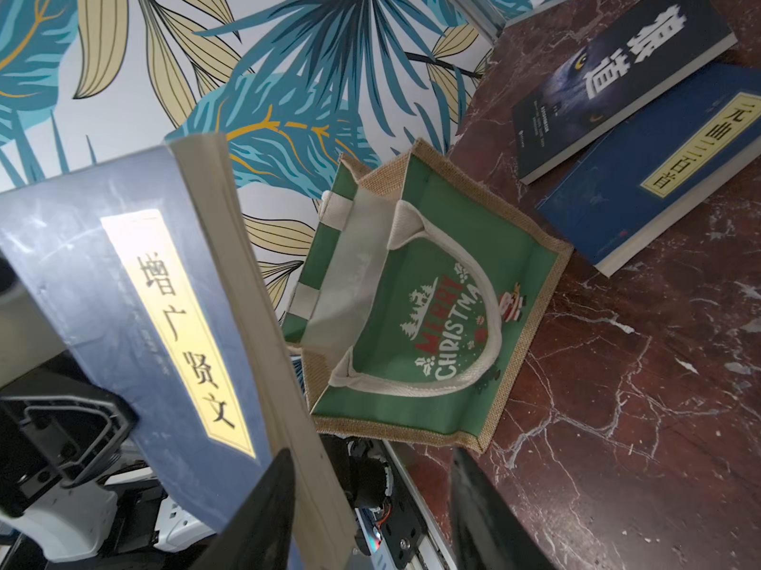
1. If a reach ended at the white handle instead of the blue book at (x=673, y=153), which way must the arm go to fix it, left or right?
right
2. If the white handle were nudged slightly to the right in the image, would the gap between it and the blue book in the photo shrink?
yes
